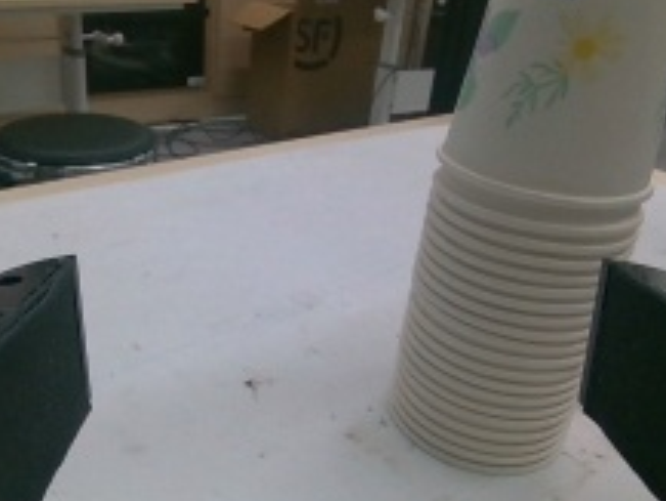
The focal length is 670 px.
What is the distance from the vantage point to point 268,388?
0.28 meters

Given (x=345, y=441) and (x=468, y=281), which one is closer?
(x=468, y=281)

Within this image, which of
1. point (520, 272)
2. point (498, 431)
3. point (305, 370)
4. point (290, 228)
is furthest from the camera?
point (290, 228)

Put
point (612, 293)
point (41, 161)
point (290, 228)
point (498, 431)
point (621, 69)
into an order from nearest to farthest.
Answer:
point (612, 293), point (621, 69), point (498, 431), point (290, 228), point (41, 161)

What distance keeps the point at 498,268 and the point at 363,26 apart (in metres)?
2.66

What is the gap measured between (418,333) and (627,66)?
112 millimetres

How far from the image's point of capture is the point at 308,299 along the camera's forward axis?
0.36 metres

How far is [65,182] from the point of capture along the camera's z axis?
0.47 m

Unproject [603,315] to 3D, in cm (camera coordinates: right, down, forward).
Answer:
(4.0, 1.0, 10.3)

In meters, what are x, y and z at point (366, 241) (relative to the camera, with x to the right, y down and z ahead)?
(0.021, -0.005, 0.436)

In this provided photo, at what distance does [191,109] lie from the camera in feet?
9.61

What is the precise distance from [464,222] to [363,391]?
0.10 m

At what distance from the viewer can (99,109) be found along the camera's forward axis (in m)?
2.67

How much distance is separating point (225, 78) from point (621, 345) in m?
3.03

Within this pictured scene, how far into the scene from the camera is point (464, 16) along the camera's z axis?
60.46 inches

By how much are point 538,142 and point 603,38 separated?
0.107ft

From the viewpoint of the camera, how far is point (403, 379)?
26.6 centimetres

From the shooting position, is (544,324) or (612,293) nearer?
(612,293)

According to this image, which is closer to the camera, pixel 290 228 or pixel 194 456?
pixel 194 456

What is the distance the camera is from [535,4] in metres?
0.20

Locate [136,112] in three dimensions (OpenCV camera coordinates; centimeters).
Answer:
(-82.7, -57.8, 277.2)

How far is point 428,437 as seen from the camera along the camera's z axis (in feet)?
0.84

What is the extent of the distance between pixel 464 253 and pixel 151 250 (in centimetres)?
22.0
